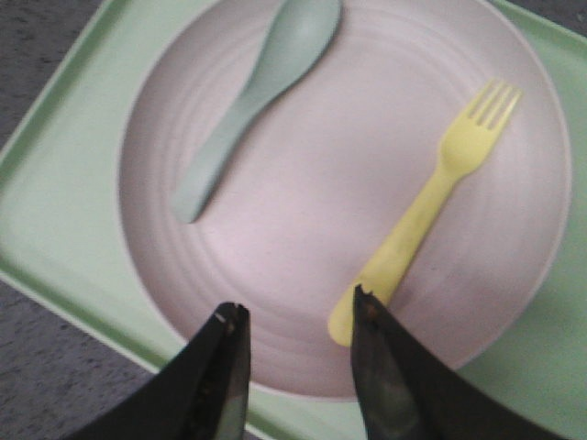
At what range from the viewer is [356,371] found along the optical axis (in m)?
0.111

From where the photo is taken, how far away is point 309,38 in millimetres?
260

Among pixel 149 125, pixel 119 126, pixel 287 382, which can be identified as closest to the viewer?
pixel 287 382

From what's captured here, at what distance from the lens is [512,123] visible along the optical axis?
0.807 ft

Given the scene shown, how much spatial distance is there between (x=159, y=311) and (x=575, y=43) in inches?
10.38

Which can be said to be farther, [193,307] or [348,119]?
[348,119]

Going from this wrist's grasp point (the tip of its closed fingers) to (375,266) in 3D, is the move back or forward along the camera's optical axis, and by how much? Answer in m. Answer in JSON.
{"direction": "forward", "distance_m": 0.121}

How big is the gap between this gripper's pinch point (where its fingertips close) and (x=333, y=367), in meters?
0.120

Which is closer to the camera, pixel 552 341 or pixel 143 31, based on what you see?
pixel 552 341

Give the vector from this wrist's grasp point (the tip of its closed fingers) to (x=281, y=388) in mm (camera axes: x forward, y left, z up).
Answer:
(96, 7, -52)

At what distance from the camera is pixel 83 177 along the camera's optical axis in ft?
0.863

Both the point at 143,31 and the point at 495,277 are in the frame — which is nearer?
the point at 495,277

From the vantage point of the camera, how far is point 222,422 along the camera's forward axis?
0.083 m

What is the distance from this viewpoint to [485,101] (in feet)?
0.813

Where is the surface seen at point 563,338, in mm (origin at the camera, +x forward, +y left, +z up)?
(235, -141, -67)

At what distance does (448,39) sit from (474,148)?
66 mm

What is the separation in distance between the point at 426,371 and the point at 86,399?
229 millimetres

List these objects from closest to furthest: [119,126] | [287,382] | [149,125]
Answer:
[287,382] → [149,125] → [119,126]

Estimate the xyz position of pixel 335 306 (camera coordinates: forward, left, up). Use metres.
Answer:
(0.243, -0.024, -0.052)

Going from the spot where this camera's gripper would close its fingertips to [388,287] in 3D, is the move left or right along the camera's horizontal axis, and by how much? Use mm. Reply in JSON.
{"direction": "right", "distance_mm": 48}

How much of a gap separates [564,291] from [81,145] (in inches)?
10.96

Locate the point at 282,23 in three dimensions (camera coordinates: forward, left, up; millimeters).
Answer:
(262, 5, 107)

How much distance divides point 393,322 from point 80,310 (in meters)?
0.211

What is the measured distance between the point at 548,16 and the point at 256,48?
0.168 metres

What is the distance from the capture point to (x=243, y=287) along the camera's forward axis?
0.808ft

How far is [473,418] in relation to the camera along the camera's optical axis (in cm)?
6.4

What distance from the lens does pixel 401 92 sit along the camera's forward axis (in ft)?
0.841
